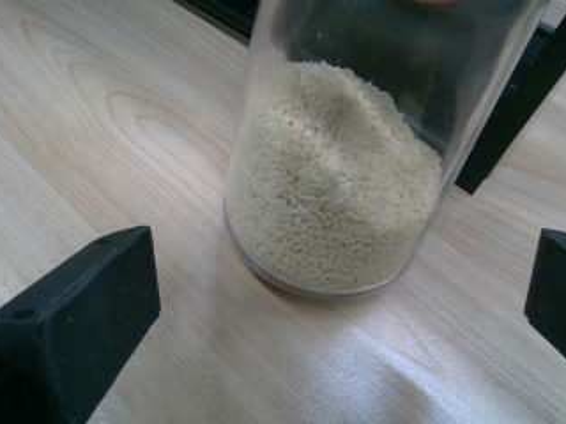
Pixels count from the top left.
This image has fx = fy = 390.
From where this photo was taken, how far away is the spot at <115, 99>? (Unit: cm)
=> 18.5 cm
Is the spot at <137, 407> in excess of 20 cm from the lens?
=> no
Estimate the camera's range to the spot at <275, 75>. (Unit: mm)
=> 100 mm
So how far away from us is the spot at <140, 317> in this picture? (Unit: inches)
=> 3.4 in
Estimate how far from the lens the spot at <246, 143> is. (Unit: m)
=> 0.110 m
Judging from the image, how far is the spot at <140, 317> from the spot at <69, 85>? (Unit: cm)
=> 14.7 cm
